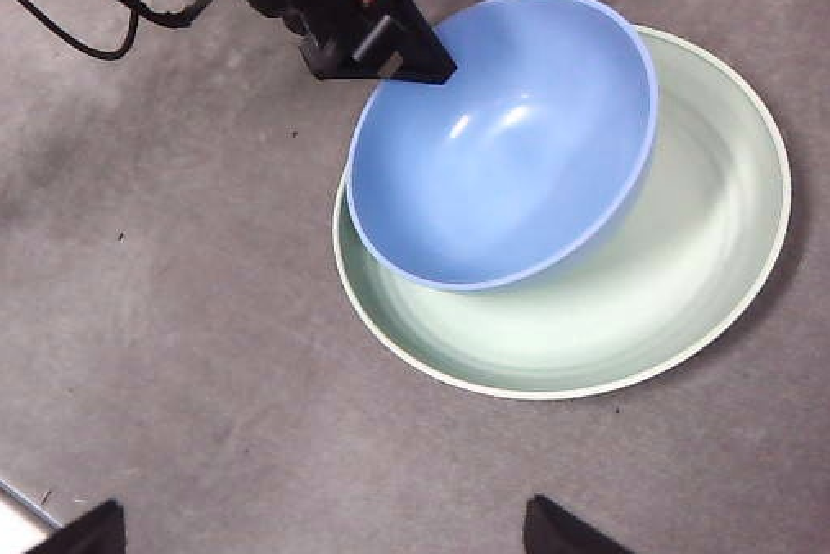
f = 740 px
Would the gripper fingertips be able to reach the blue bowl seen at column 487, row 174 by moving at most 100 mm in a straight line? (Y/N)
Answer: N.
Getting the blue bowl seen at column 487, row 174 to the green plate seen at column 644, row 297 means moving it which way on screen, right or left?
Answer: Right.
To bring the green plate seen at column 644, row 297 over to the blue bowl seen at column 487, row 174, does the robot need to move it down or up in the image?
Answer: Up.
